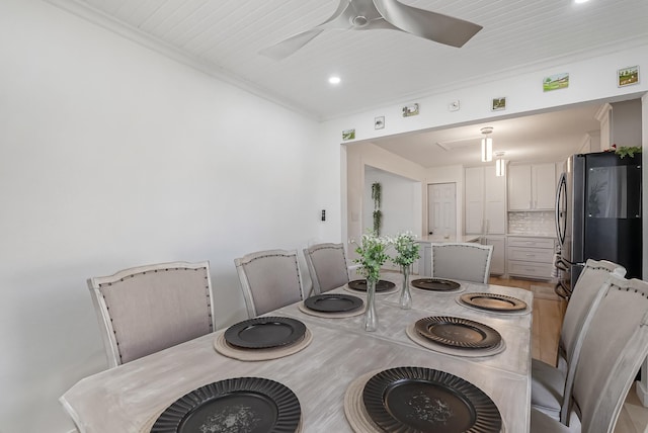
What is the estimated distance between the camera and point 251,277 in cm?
179

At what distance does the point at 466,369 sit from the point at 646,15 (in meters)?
2.36

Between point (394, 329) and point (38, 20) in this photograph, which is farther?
point (38, 20)

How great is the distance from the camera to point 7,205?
146cm

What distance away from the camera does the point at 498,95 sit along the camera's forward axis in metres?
2.56

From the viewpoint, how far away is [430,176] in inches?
274

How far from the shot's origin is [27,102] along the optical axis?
1530mm

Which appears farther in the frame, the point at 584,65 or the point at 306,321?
the point at 584,65

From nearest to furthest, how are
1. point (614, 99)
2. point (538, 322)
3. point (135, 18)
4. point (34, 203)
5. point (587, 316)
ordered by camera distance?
point (587, 316), point (34, 203), point (135, 18), point (614, 99), point (538, 322)

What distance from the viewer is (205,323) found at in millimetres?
1507

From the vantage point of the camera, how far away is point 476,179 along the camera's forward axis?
21.4 ft

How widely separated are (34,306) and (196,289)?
840mm

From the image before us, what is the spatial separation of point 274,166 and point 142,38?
1390 mm

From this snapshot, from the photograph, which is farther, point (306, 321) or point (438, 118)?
point (438, 118)

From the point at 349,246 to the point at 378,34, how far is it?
2.66m

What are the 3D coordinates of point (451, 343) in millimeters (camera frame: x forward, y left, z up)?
(1120, -470, -470)

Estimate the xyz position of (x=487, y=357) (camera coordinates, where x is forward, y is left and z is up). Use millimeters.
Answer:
(1071, -579, -500)

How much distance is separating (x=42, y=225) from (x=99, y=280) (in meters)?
0.71

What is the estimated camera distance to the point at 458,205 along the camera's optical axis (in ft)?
21.7

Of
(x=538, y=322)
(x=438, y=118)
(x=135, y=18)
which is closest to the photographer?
(x=135, y=18)

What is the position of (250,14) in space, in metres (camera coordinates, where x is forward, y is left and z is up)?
(1.79, 0.44, 1.20)

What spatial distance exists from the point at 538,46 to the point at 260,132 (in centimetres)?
224

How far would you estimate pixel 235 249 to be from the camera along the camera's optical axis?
2572mm
